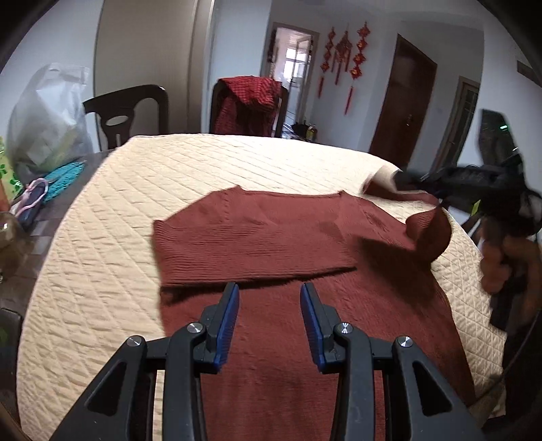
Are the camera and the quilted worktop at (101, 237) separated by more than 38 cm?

no

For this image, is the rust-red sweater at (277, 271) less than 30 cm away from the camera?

yes

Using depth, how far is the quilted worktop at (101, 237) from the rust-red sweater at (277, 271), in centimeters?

23.4 cm

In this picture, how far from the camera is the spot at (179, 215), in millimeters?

255 mm

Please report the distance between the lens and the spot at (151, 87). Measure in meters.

0.493 m

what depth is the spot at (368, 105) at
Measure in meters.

1.803 m

